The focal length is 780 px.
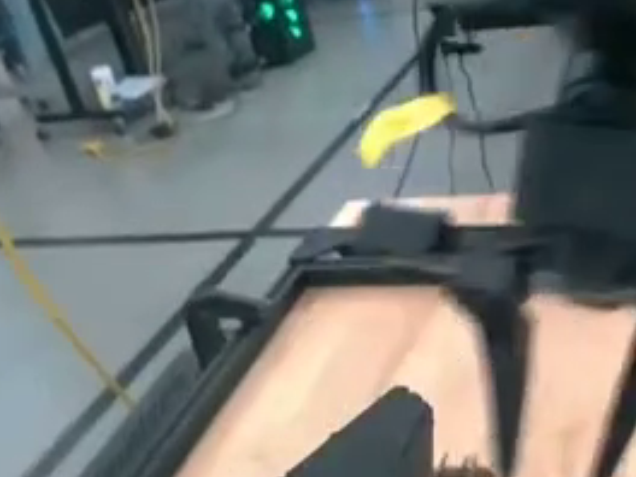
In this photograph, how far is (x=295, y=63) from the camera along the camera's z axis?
4.963 meters

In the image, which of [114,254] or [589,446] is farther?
[114,254]

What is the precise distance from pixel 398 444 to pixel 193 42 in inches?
185.98

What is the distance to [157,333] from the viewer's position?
2.425 metres

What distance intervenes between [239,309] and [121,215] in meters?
2.797

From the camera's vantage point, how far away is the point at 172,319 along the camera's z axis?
2.480 meters

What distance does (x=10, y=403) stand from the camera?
229.5cm

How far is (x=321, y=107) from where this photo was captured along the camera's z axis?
405.1cm

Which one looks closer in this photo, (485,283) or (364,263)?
(485,283)

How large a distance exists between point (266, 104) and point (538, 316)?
3.817 metres

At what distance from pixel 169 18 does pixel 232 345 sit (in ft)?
14.148

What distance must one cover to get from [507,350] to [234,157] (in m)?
3.435

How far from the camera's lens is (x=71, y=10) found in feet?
14.810

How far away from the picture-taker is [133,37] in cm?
454.8

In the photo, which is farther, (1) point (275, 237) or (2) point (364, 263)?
(1) point (275, 237)

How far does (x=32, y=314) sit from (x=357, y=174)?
125.8 centimetres

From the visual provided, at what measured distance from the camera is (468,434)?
500 millimetres

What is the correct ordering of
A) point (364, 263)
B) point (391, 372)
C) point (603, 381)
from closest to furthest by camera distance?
point (603, 381)
point (391, 372)
point (364, 263)

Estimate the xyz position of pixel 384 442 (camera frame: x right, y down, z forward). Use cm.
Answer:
(0.7, 2.2, 8.3)

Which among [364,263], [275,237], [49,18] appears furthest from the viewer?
[49,18]

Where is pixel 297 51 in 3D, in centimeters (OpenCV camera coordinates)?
(-10.4, -114.3, 492.8)

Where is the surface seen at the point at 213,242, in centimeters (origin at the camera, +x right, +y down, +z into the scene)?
(-36.1, 1.5, 292.6)

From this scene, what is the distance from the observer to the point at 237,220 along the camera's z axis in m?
3.048
